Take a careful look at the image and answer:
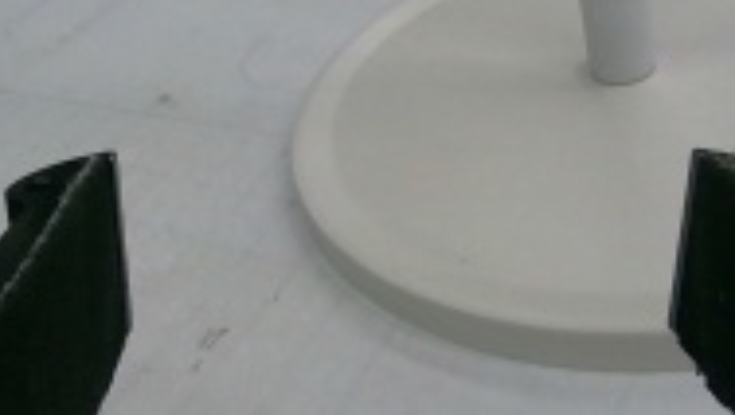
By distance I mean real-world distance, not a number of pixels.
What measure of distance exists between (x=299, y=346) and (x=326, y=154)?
6.7 centimetres

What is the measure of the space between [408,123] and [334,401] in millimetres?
98

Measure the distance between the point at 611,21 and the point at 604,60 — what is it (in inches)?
0.52

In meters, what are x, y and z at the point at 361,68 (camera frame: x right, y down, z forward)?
(-0.002, -0.049, 0.299)

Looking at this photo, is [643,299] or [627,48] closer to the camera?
[643,299]

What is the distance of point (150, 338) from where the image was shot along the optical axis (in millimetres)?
237

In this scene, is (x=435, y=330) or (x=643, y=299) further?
(x=435, y=330)

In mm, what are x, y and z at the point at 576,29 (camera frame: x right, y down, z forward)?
(68, -59, 282)

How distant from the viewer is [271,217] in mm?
266

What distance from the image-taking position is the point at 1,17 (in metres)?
0.478

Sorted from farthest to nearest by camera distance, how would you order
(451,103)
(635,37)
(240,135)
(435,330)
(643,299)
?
1. (240,135)
2. (451,103)
3. (635,37)
4. (435,330)
5. (643,299)

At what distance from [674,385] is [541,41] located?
0.134 m

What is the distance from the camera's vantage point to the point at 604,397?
18.7cm

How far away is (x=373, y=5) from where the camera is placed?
36.2 cm

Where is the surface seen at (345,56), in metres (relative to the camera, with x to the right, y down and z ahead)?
(-0.008, -0.055, 0.310)

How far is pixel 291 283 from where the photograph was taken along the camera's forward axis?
0.788 ft

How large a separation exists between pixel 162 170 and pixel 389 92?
8.8cm

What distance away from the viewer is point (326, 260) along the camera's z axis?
24.4 cm

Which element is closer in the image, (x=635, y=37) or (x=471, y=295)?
(x=471, y=295)

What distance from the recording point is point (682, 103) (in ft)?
0.779

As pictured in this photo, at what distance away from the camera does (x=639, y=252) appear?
0.199 metres

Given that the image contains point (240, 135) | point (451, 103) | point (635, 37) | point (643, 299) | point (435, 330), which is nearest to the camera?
point (643, 299)

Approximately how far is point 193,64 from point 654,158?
0.211m
